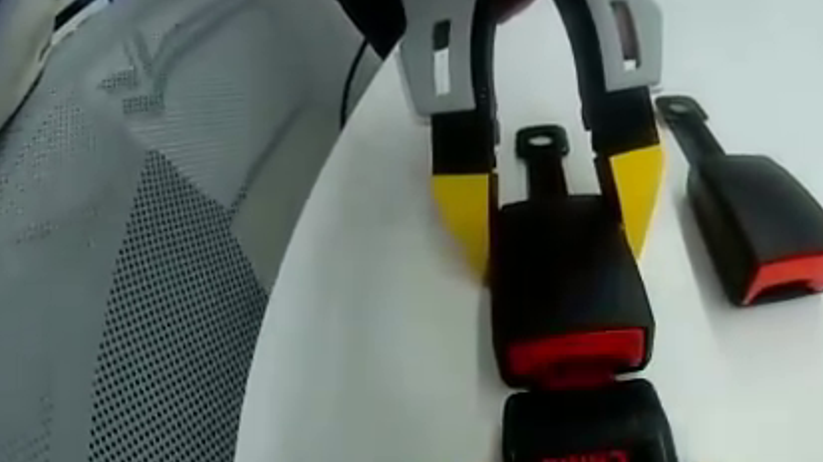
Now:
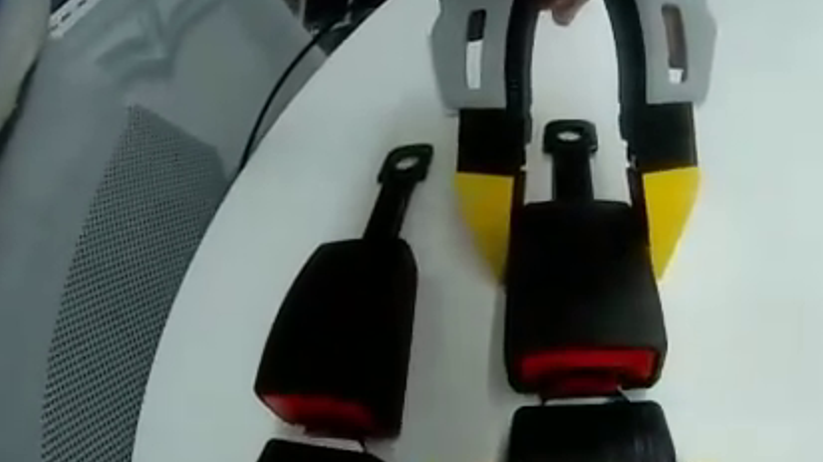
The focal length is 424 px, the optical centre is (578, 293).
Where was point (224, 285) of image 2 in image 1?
[344, 257]
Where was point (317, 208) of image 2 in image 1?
hidden
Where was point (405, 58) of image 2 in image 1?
hidden
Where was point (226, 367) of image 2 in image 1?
[373, 336]
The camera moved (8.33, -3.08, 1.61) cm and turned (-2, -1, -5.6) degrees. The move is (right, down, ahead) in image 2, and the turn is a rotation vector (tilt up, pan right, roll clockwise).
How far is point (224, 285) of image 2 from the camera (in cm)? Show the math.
In image 1: (344, 257)
Lens distortion: too large to triangulate
Depth by eye: about 17.1 cm
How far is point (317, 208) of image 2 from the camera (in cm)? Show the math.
In image 1: hidden, so can't triangulate
Depth by eye: about 20.2 cm
